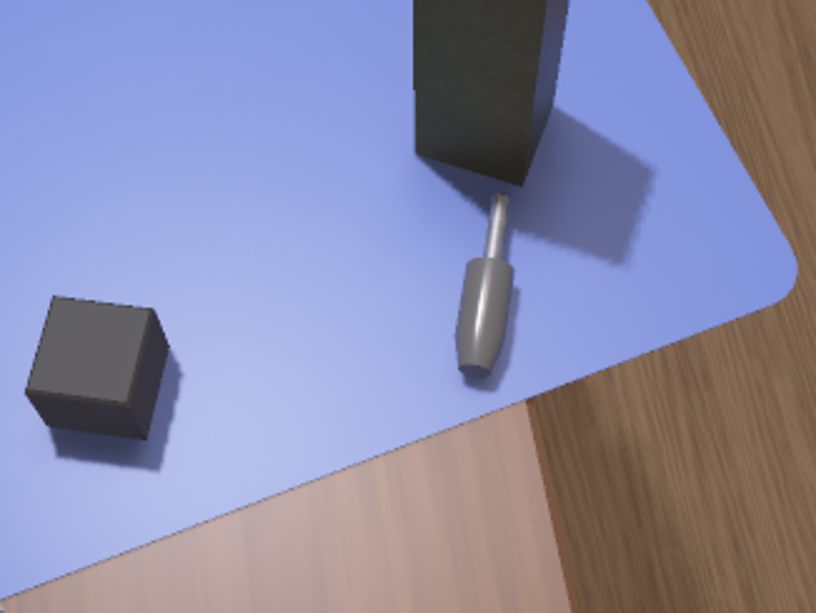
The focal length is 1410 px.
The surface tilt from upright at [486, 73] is 0°.
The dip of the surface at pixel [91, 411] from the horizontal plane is 88°.
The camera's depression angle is 66°.
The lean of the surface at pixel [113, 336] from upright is 90°.
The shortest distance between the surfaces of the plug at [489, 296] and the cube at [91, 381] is 6.1 cm.
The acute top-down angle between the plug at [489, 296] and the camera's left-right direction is 81°.
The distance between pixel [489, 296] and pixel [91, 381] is 8.3 cm.
